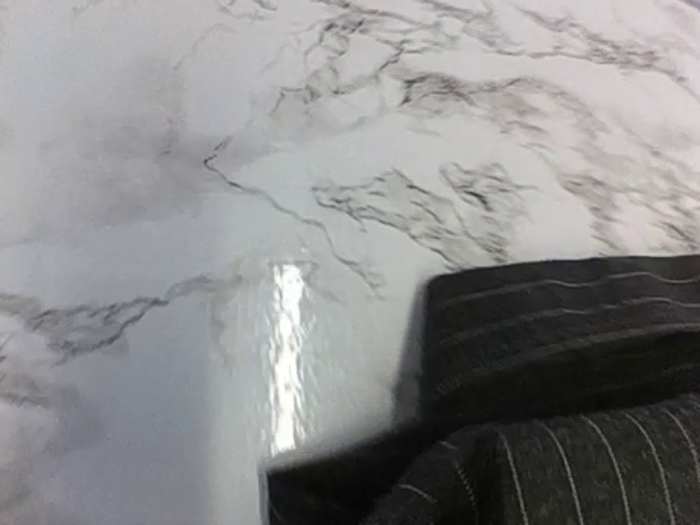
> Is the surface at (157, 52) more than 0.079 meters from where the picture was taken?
Yes.
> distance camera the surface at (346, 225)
0.145 meters.
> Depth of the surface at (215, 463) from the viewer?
0.122 meters.
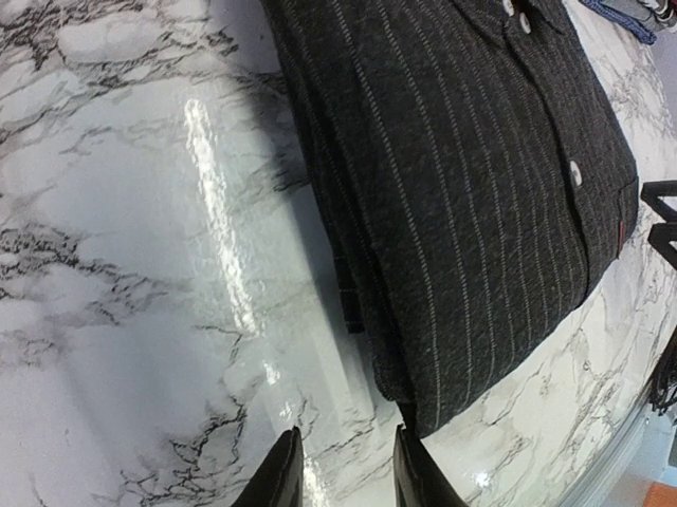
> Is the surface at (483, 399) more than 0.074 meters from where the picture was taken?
Yes.
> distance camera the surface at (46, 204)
0.085 meters.
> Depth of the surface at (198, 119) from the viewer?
0.107 meters.
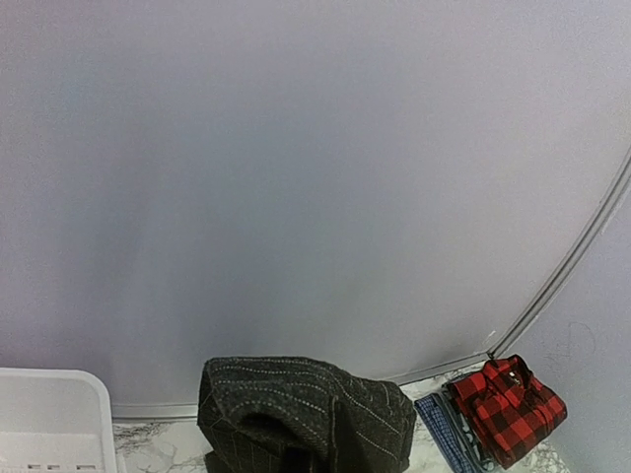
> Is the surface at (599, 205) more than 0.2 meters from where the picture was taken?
Yes.
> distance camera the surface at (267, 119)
0.257 meters.
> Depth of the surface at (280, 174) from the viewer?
0.293 meters.
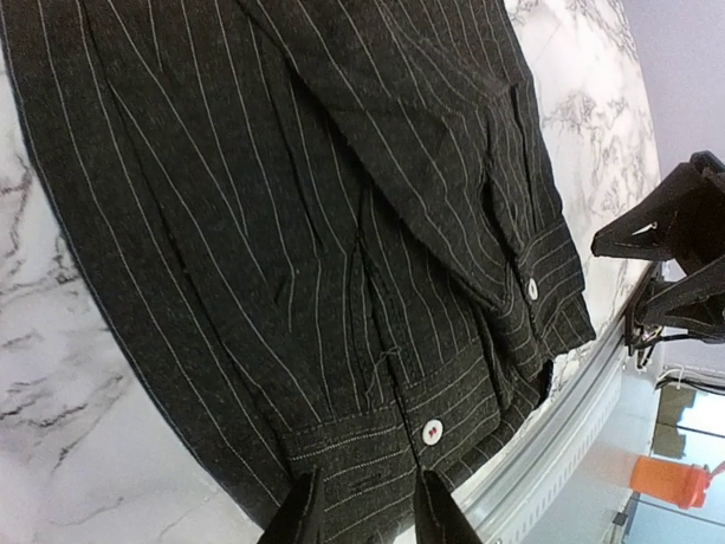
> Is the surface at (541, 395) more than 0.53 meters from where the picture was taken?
No.
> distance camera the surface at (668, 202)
0.170 meters.
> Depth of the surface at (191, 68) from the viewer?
0.102 meters.
